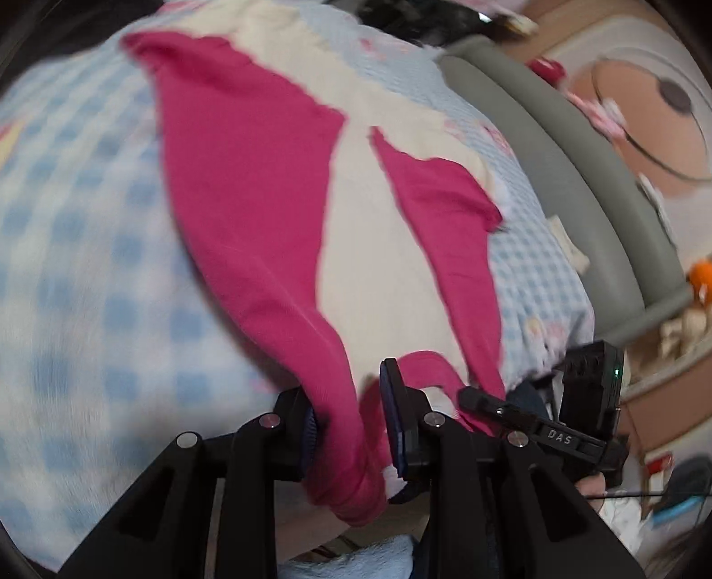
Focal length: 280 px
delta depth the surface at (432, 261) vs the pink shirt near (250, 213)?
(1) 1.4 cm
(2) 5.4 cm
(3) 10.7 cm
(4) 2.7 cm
(3) 10.7 cm
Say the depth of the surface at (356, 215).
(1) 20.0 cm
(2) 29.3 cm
(1) 20.0 cm
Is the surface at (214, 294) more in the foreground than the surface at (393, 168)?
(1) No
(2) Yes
(2) Yes
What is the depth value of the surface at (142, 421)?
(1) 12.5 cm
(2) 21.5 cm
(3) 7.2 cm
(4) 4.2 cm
(3) 7.2 cm
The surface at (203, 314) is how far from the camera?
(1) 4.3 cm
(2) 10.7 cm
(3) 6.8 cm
(2) 10.7 cm
